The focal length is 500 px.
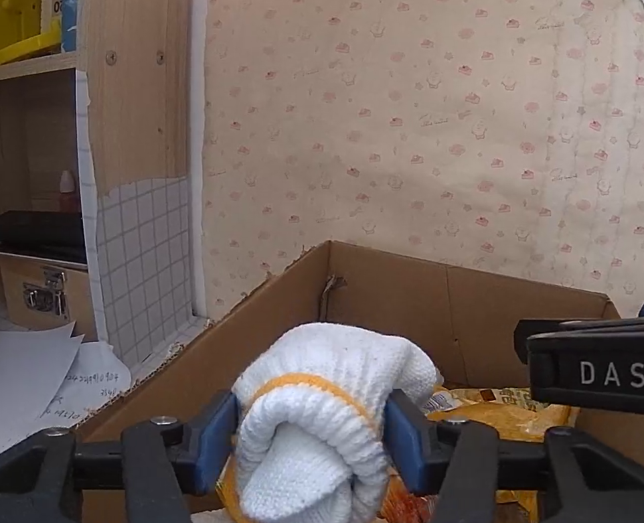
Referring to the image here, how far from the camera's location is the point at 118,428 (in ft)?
0.556

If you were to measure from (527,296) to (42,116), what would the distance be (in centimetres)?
50.4

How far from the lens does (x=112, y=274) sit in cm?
36.1

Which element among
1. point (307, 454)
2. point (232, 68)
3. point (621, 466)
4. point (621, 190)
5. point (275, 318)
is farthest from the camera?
point (232, 68)

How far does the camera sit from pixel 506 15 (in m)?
0.331

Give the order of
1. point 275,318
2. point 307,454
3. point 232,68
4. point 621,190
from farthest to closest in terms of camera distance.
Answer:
point 232,68, point 621,190, point 275,318, point 307,454

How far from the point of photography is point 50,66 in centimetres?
30.4

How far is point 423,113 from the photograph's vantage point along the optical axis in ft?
1.231

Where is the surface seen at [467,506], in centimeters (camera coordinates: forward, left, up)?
(6.7, -2.3, -3.8)

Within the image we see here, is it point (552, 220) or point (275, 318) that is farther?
point (552, 220)

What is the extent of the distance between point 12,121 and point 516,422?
54.1cm

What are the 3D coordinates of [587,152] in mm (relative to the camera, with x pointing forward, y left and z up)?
(344, -211, 88)

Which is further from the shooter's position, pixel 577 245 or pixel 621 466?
pixel 577 245

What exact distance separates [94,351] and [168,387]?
0.214m

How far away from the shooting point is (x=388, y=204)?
0.408 meters

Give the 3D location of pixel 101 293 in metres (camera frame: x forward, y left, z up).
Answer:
(0.353, 0.169, -0.024)

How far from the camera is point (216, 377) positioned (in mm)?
239

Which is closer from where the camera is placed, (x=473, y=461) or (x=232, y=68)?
(x=473, y=461)

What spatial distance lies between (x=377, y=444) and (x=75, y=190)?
0.460 m

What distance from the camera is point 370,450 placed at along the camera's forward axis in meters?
0.113

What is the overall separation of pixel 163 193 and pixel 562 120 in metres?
0.338

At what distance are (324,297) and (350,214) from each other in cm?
8.1

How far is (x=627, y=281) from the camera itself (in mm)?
366
